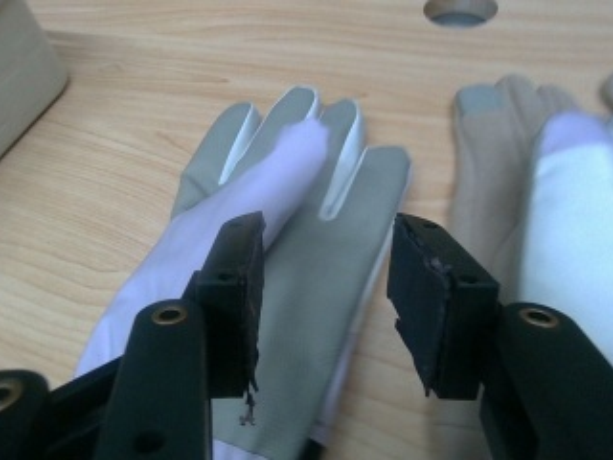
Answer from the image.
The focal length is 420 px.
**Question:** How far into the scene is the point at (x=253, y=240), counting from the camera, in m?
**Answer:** 0.09 meters

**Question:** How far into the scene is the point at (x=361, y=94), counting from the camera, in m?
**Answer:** 0.26 meters

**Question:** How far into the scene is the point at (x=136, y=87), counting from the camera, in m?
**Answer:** 0.30 meters

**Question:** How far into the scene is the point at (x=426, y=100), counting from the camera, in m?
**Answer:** 0.25 meters

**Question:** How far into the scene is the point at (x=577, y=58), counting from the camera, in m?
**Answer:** 0.26 meters

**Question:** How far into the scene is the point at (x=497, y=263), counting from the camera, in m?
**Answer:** 0.18 meters

